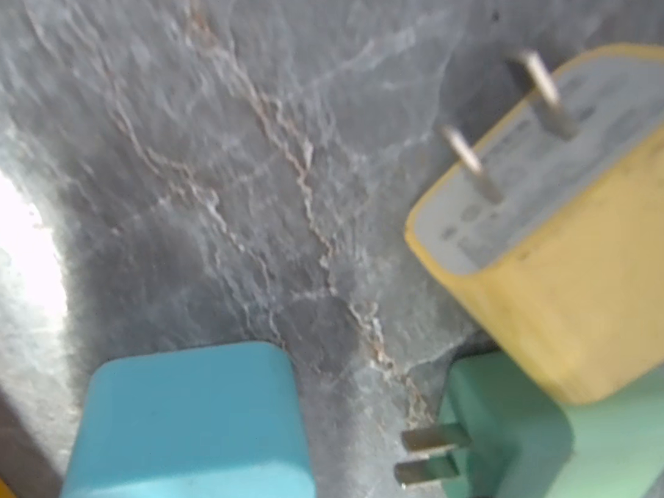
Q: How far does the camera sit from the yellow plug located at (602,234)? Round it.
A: 7 cm.
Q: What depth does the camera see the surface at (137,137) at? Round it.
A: 7 cm.
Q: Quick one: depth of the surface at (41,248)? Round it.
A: 7 cm.
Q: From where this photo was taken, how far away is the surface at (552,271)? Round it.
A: 7 cm.
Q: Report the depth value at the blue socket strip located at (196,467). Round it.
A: 7 cm.
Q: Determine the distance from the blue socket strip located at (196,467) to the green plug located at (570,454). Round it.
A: 8 cm.
